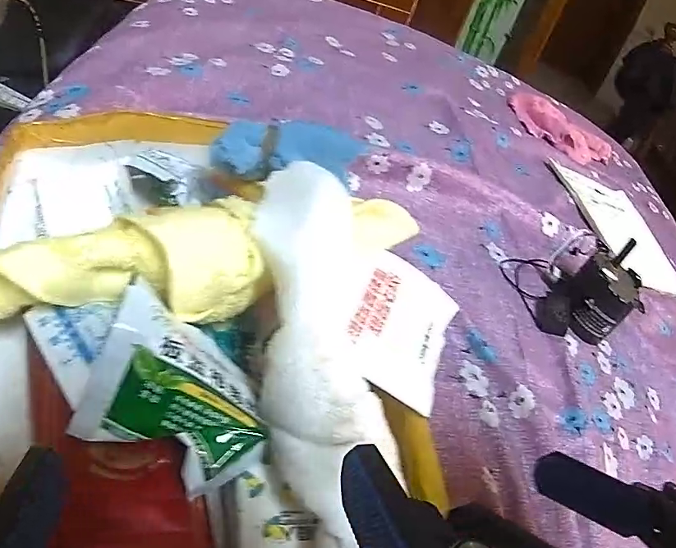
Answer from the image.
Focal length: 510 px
Q1. I need to know which is nearer the camera, the spot at (256,303) or the spot at (160,94).
A1. the spot at (256,303)

Q2. Depth estimate for the spot at (103,478), please.
A2. 5.8 in

Q3. The spot at (483,463) or the spot at (247,485), farther from camera?
A3. the spot at (483,463)

Q4. Could you work out the distance between the spot at (539,530) and the spot at (32,231)?
A4. 12.3 in

Q5. Roughly how far is the spot at (160,94) from the spot at (247,485) in the actual scene?
A5. 12.0 in

Q6. I'd like to know the distance between the spot at (483,463) and the spot at (103,478).
A6. 7.6 in

Q7. What distance separates the spot at (32,231) from the camera?
A7. 8.8 in

